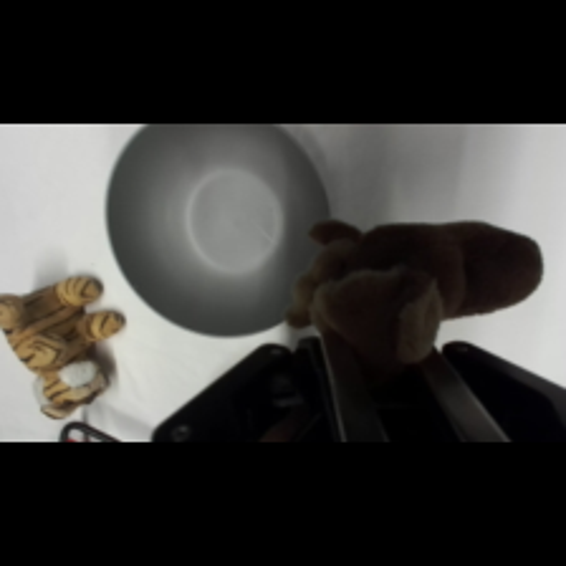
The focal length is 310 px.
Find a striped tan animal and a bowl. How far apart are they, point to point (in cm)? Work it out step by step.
Striped tan animal: at (56, 339), depth ≈ 27.6 cm
Bowl: at (218, 228), depth ≈ 28.8 cm
Gap in the image plane ≈ 17.7 cm
Depth gap = 28.8 - 27.6 = 1.2 cm
Distance = √(gap in the image plane² + depth gap²) = √(17.7² + 1.2²) = 17.7 cm
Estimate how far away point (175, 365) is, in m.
0.34
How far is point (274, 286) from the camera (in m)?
0.28
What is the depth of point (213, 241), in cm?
29.2
